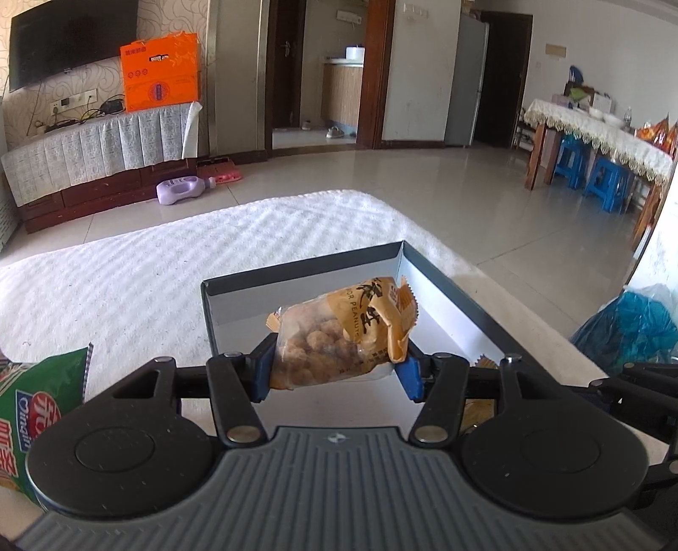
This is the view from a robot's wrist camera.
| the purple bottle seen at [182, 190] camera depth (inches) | 57.2 |
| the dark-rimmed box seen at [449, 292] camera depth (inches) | 9.1 |
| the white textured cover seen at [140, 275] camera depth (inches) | 10.8 |
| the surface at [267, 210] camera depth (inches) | 15.6 |
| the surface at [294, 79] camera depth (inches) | 117.8 |
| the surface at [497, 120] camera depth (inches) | 140.4 |
